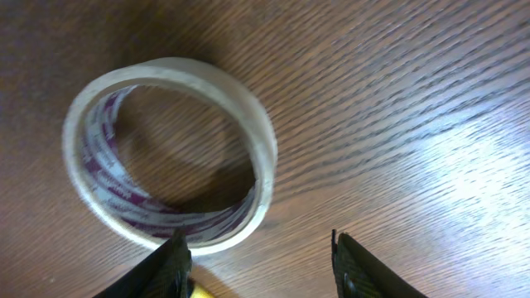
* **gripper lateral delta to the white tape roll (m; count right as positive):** -0.06
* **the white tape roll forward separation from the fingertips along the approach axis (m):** 0.04
